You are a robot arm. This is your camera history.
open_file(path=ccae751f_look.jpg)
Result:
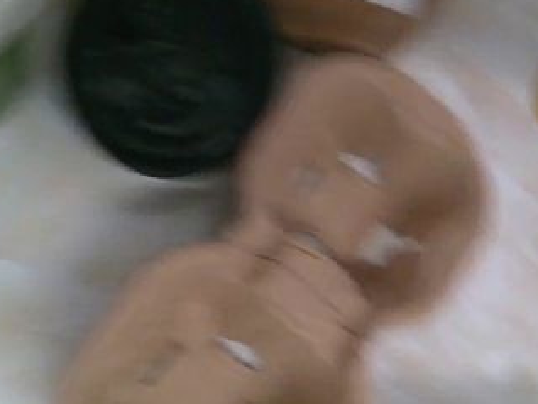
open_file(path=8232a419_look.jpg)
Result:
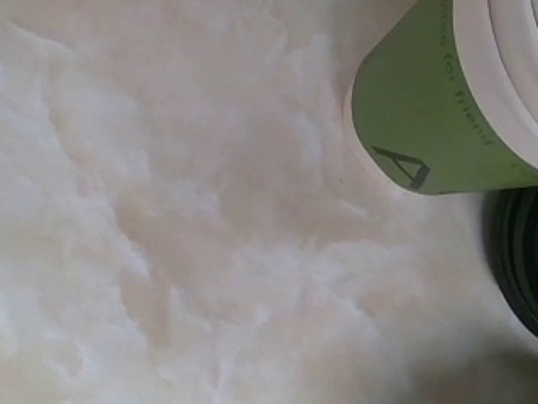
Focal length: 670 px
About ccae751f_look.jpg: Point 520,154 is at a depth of 36cm.
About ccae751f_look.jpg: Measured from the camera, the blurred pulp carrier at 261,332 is 27cm away.
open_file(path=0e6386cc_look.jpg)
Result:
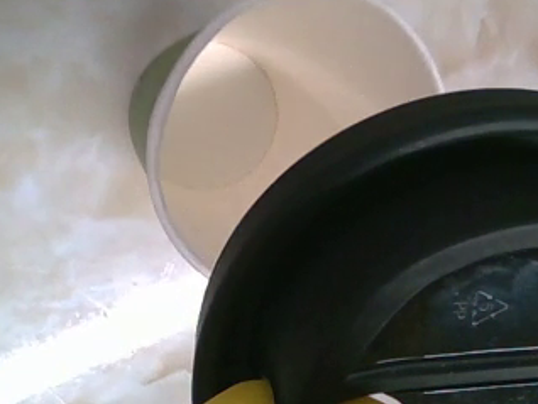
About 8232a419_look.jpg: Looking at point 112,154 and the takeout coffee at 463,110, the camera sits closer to the takeout coffee at 463,110.
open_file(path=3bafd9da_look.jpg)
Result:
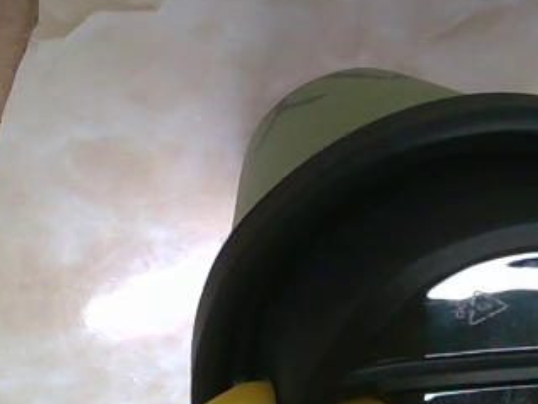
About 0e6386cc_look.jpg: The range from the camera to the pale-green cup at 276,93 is 29cm.
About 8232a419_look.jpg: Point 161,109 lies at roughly 24cm from the camera.
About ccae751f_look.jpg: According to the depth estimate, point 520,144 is 37cm from the camera.
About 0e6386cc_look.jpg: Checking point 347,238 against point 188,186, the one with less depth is point 347,238.
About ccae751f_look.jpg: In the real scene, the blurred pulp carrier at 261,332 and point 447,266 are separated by 8cm, point to point.
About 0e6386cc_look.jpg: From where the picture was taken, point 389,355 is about 9cm away.
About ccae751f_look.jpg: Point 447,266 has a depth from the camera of 28cm.
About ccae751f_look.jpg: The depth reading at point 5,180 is 28cm.
